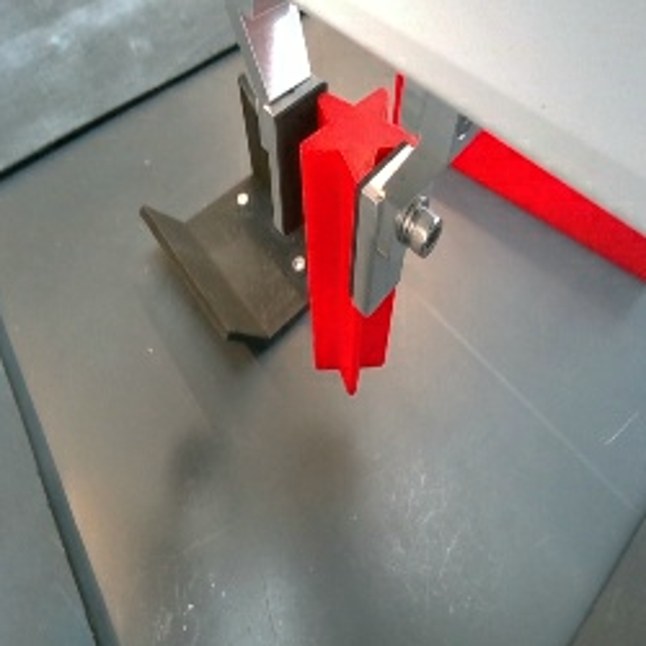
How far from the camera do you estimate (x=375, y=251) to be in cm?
11.4

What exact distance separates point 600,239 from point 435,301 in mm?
131

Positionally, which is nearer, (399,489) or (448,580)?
(448,580)

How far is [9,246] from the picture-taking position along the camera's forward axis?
0.339m

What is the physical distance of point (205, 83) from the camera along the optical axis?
0.445 m

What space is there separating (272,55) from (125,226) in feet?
0.885

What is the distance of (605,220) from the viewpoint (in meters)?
0.295

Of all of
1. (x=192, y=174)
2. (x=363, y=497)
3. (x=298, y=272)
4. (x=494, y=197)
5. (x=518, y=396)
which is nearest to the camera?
(x=363, y=497)

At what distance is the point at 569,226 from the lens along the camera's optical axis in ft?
1.034

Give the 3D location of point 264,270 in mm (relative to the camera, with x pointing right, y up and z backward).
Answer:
(-44, 30, -307)

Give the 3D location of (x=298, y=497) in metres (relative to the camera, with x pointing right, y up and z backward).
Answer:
(-0.014, -0.076, -0.234)

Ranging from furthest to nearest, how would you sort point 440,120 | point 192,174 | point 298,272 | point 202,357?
point 192,174
point 298,272
point 202,357
point 440,120

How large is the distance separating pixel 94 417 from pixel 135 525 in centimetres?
6.8

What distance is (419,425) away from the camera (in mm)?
252

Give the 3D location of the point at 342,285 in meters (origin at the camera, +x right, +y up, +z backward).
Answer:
(0.007, 0.011, -0.153)

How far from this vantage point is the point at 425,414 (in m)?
0.255

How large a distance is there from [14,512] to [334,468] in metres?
0.176

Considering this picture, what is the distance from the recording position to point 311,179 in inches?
4.94

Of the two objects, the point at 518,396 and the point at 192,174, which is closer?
the point at 518,396

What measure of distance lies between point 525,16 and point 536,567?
0.219 m

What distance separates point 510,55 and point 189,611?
0.750ft

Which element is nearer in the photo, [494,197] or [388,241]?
[388,241]

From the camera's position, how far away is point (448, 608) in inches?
8.11
